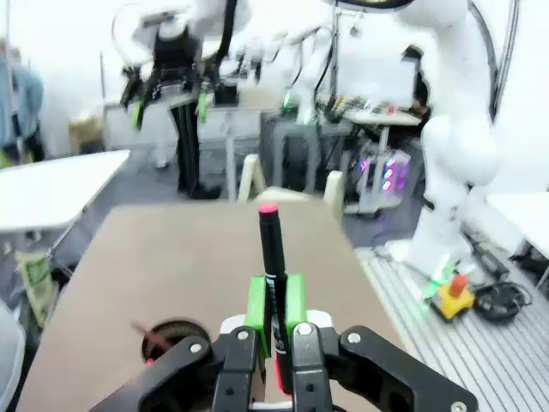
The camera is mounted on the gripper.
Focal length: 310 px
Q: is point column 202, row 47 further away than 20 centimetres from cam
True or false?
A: true
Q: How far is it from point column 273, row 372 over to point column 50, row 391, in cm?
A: 34.3 centimetres
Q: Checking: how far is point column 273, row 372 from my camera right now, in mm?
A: 398 millimetres
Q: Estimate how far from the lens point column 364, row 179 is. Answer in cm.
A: 274.2 centimetres
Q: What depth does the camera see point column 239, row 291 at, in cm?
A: 54.4 centimetres
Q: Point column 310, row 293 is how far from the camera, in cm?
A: 54.2 centimetres
